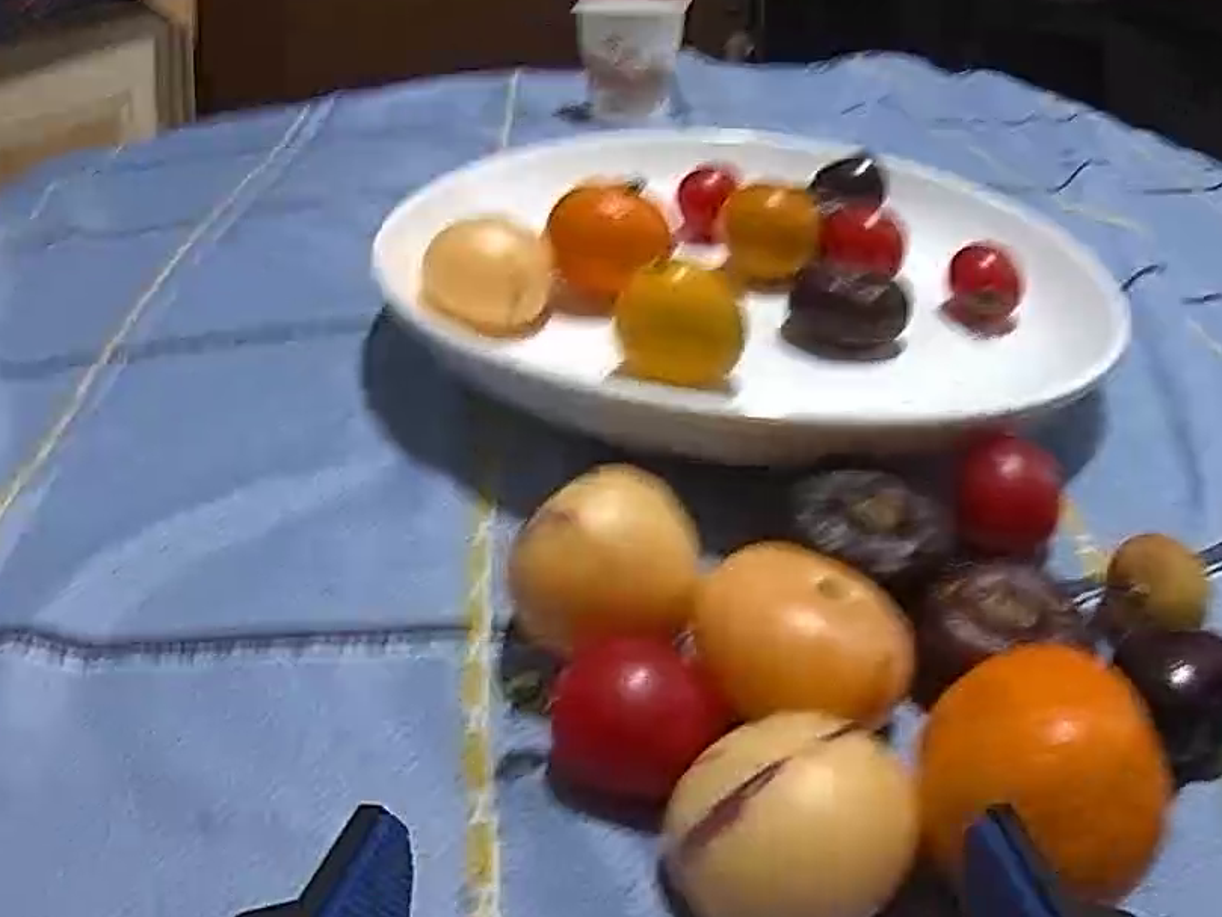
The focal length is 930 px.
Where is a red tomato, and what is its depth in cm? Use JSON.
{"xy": [630, 718], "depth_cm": 15.8}
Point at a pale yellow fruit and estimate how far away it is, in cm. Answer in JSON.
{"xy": [790, 828], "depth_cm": 13.4}
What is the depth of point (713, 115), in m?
0.580
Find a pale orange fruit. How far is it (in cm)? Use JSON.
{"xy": [798, 632], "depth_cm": 16.6}
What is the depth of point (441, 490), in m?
0.244
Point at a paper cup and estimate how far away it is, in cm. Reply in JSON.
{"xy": [630, 50], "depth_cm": 51.7}
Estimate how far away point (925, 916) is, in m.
0.152
